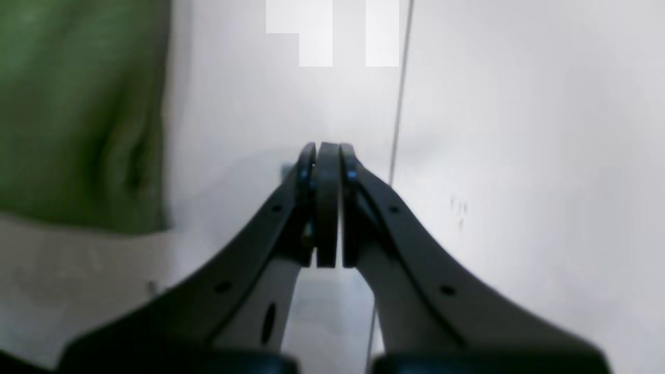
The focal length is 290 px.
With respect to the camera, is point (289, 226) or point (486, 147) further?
point (486, 147)

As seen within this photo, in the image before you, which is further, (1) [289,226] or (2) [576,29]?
(2) [576,29]

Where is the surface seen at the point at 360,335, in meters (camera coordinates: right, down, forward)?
(0.015, 0.080, 0.154)

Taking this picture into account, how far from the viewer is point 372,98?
121mm

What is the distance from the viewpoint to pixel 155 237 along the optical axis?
0.451 feet

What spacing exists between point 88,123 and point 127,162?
0.02m

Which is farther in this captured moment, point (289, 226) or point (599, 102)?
point (599, 102)

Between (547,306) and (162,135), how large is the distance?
0.21 metres

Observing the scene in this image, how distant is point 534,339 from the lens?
0.154 ft

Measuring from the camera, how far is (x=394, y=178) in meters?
0.13

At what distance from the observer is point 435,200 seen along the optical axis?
13.5 cm

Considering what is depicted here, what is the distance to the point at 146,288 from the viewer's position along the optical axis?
144 mm

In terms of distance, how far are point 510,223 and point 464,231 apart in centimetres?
2.3

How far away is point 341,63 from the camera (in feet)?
0.39

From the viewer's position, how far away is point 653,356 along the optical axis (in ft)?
0.54

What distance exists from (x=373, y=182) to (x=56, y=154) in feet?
0.44

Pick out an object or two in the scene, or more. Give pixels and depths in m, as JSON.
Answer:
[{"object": "t-shirt", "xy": [77, 114], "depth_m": 0.116}]

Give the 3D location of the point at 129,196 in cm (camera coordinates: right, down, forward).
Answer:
(-9.3, 0.4, 12.8)
